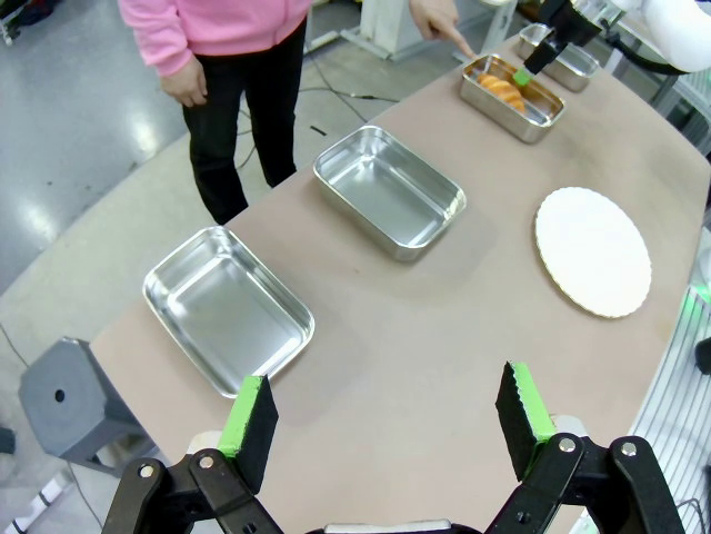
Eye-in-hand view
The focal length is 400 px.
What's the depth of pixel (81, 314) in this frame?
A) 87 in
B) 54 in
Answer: B)
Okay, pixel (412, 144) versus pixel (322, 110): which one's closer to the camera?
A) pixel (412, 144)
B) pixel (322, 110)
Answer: A)
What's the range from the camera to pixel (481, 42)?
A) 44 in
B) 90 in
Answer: B)
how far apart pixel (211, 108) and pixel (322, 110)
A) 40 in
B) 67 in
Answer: A)
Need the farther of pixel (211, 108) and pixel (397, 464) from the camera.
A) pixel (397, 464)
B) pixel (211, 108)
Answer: B)
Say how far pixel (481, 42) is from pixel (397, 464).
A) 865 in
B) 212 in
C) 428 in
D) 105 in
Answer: D)
